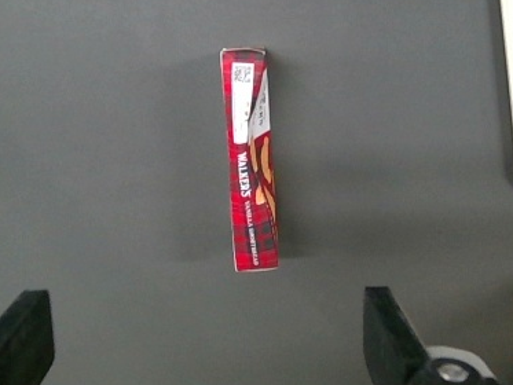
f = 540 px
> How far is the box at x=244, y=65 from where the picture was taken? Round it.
0.49 meters
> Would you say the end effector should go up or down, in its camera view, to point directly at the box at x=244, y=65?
up
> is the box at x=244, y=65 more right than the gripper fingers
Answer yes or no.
yes
